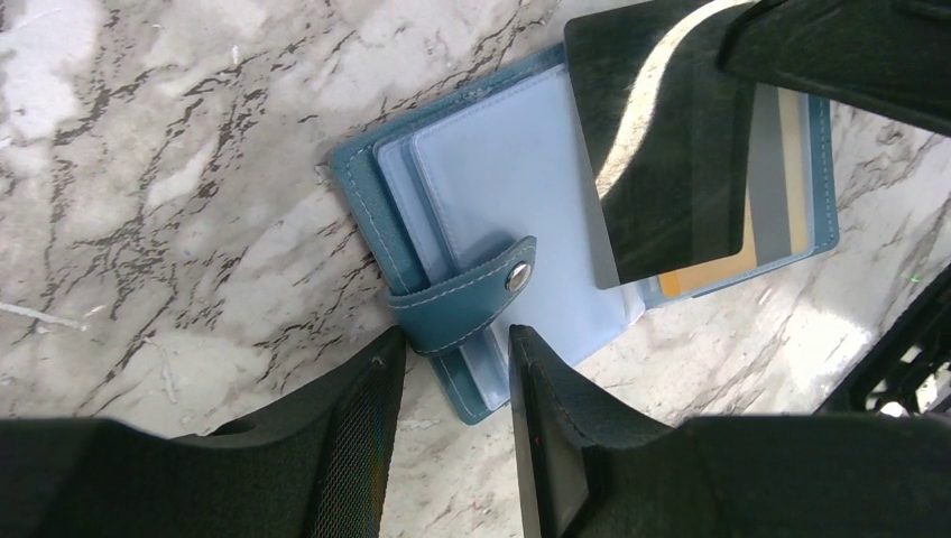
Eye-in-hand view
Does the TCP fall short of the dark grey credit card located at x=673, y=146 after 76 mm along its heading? No
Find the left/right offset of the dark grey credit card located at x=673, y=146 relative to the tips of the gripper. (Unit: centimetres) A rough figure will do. About 7 cm to the right, I think.
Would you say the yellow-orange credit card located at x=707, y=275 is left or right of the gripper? Easy: right.
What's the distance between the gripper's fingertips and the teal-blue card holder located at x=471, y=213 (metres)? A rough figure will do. I'd put it at 0.04 m.
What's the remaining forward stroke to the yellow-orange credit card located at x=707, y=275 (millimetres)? 27 mm.
